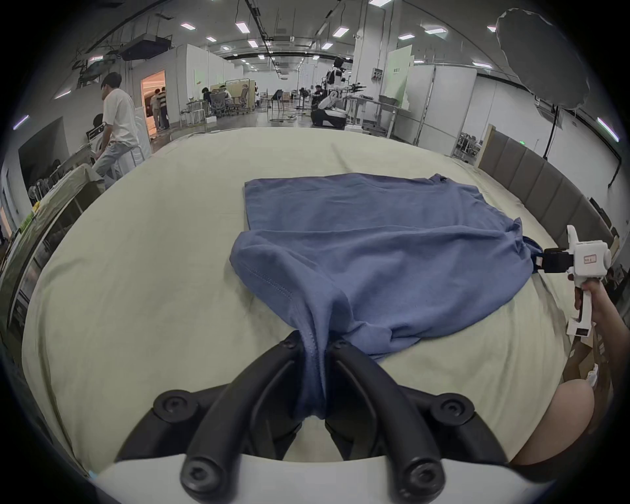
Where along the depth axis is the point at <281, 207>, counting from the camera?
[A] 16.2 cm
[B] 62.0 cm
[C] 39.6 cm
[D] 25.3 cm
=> [D]
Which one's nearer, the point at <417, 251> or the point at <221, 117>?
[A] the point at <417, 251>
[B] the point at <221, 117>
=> [A]
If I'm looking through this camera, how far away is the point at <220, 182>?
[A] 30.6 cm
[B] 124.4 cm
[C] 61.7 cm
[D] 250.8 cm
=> [A]
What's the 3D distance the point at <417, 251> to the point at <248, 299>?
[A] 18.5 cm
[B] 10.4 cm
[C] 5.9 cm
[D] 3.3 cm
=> [A]
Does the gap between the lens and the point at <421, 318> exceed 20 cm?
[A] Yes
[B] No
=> [B]
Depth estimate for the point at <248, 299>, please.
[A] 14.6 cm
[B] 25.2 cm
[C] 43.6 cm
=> [A]
